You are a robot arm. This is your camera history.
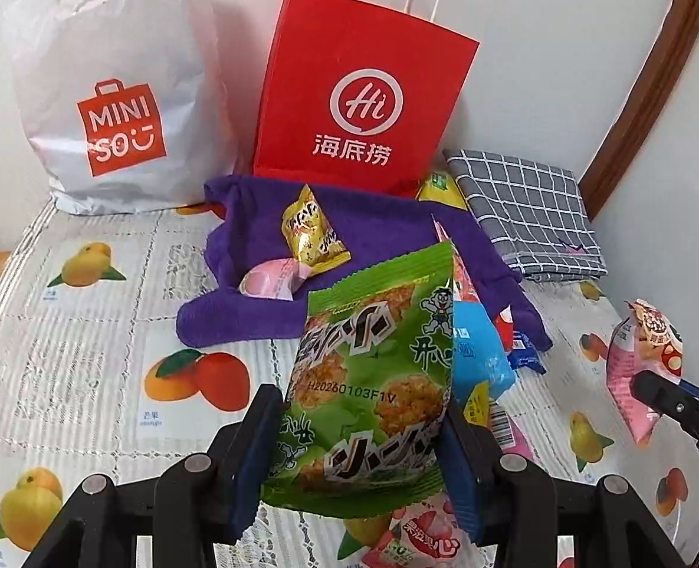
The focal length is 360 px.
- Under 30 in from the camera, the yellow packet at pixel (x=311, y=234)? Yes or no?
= yes
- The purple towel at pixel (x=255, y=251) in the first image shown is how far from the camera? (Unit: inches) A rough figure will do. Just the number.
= 15
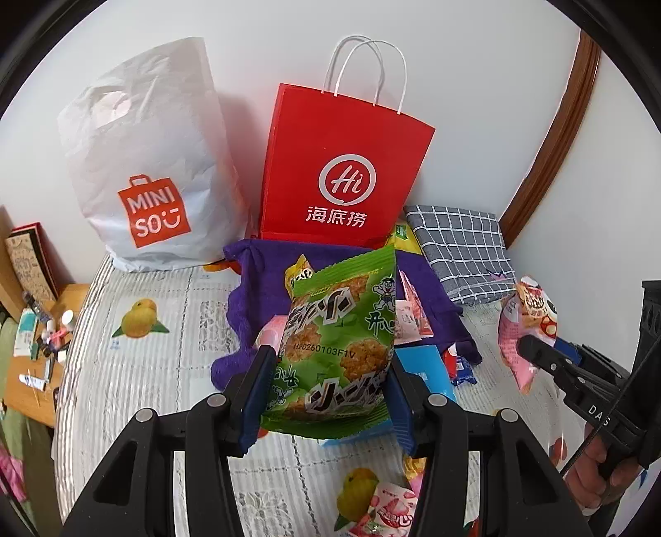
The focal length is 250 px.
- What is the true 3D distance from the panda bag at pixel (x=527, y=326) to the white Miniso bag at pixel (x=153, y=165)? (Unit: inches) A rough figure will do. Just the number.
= 15
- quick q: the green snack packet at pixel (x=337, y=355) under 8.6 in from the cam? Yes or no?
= yes
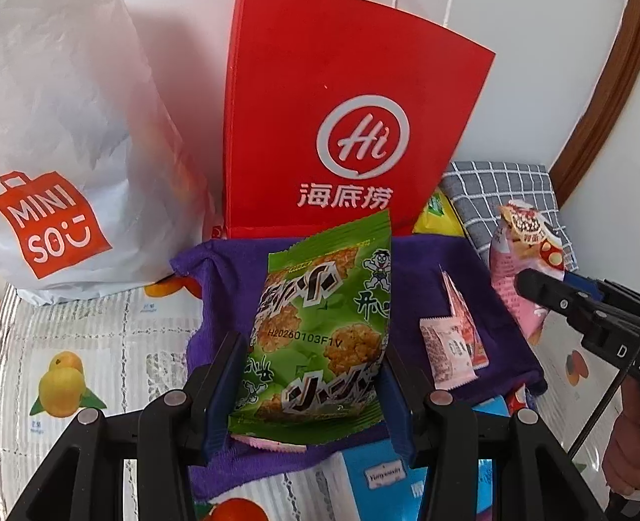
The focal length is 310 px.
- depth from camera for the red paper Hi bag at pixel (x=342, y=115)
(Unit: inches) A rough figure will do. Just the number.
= 9
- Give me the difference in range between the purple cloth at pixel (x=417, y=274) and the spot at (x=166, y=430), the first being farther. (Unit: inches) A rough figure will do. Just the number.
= 12
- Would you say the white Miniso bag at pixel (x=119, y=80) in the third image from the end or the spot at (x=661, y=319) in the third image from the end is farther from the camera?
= white Miniso bag at pixel (x=119, y=80) in the third image from the end
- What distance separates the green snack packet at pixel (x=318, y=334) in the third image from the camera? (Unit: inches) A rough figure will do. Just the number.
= 4
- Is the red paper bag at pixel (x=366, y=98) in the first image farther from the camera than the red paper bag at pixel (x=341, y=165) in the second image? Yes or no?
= yes
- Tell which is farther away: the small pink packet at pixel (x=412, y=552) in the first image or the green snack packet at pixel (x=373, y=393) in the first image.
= small pink packet
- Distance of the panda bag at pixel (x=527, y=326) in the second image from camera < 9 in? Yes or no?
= yes
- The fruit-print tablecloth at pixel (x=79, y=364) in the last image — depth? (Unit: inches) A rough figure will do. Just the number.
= 8
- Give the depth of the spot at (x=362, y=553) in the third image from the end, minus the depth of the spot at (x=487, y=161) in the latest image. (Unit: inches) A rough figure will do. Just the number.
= -11
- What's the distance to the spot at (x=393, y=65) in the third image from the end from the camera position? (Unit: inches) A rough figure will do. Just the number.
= 14
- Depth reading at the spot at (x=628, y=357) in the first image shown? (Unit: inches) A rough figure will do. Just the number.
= 6
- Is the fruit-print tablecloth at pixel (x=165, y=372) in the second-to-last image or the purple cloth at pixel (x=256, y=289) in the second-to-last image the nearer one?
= fruit-print tablecloth
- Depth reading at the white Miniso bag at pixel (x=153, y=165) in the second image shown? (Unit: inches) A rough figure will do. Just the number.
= 8
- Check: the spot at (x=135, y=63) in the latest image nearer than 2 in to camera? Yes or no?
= no
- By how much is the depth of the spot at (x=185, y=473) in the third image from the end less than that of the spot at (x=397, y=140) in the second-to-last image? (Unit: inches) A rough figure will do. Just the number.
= 9
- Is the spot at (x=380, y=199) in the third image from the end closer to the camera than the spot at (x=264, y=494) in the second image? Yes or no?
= no
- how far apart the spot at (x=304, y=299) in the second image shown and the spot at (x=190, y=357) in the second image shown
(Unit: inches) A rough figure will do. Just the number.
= 8
